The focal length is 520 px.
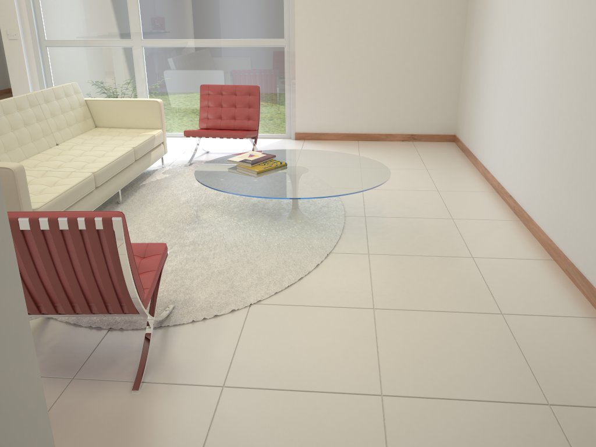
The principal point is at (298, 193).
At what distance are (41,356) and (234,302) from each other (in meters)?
1.01

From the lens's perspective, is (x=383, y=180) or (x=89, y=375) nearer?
(x=89, y=375)

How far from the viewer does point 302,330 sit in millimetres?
2699

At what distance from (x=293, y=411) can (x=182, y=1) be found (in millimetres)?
5584

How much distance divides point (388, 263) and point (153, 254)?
1.54 metres

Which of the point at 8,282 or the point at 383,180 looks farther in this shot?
the point at 383,180

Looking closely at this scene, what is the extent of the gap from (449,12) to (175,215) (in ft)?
13.5

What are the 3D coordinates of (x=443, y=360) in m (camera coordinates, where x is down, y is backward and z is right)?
(0.80, -2.45, 0.69)

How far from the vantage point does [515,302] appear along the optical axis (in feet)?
9.66

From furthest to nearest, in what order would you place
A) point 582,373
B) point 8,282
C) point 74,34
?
point 74,34, point 582,373, point 8,282

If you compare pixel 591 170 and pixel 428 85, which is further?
pixel 428 85

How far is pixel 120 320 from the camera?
9.14 feet

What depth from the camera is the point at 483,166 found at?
5225mm

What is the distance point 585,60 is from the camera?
3.08 m

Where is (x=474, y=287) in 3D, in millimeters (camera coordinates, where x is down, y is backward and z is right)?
(571, -3103, 1064)

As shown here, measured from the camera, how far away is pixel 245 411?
2.15 meters

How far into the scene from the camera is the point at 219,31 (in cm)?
650

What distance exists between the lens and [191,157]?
5.76 metres

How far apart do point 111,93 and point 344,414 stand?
5907 mm

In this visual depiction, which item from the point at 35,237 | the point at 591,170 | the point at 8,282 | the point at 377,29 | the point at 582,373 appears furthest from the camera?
the point at 377,29

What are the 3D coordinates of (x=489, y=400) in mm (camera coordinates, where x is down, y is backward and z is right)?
(886, -2199, 818)

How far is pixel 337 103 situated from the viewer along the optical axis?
660cm

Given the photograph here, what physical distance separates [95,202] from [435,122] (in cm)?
433
